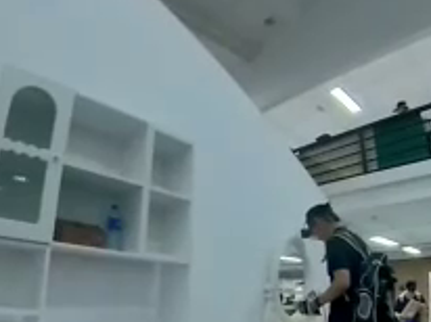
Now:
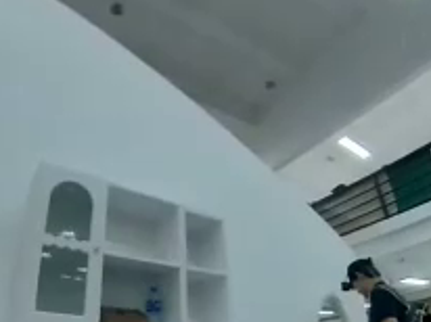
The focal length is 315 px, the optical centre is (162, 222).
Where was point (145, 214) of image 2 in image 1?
[112, 128]
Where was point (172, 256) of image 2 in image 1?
[136, 174]
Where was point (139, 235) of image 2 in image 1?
[103, 149]
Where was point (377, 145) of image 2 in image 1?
[369, 100]
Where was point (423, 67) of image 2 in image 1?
[428, 32]
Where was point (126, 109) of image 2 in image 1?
[107, 23]
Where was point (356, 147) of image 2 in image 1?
[348, 100]
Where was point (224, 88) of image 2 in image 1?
[220, 20]
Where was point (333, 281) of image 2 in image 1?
[301, 224]
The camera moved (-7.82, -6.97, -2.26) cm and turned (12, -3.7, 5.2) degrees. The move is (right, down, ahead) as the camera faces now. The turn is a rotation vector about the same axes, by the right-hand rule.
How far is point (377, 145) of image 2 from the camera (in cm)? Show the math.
In image 1: (369, 100)
Lens distortion: too large to triangulate
Depth by eye: about 672.0 cm
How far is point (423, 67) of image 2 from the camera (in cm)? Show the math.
In image 1: (428, 32)
Lens distortion: too large to triangulate
Depth by eye: about 395.8 cm
